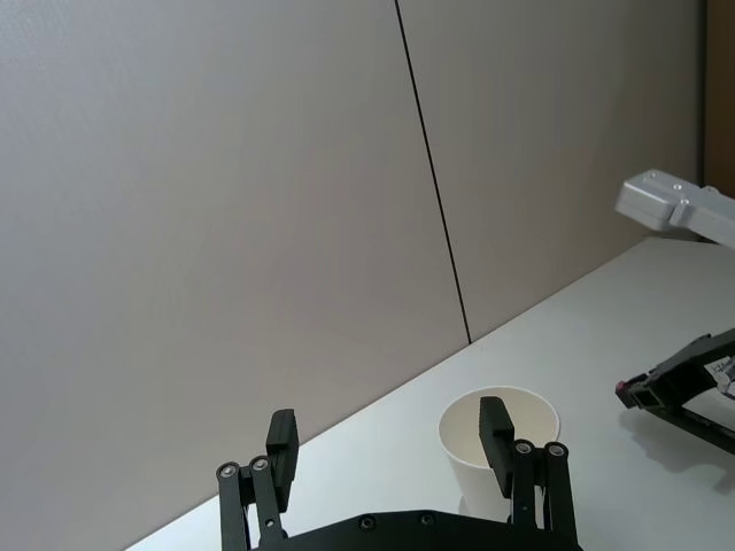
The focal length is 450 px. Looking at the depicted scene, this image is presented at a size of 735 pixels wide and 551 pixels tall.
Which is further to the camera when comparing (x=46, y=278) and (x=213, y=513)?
(x=213, y=513)

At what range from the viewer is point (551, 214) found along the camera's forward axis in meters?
0.690

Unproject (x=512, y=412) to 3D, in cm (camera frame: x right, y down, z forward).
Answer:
(11.6, 11.7, 36.7)

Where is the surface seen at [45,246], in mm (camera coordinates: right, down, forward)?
(-275, -20, 381)

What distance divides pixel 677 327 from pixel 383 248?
0.389 metres

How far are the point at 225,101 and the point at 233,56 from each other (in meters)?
0.043

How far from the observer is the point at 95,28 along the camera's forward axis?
0.372m

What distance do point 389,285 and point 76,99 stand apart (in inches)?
14.58

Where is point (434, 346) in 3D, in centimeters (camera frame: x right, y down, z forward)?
(8.9, 10.6, 62.3)

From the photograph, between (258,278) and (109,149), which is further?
(258,278)

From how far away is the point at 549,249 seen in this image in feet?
2.309

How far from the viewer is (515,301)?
0.688 meters

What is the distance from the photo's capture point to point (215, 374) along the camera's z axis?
0.477m

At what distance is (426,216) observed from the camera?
1.896 feet

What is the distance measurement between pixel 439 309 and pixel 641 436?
0.891 feet

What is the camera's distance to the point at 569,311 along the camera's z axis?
2.201 ft

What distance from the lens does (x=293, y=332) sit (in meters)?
0.514

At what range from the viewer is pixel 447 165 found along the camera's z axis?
0.579 metres

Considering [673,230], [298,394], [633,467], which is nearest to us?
[633,467]

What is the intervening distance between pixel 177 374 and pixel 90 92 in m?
0.271

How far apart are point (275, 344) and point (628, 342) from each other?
43.8 cm

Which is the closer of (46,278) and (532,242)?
(46,278)

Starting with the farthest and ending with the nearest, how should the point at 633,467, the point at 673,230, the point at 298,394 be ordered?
the point at 673,230, the point at 298,394, the point at 633,467
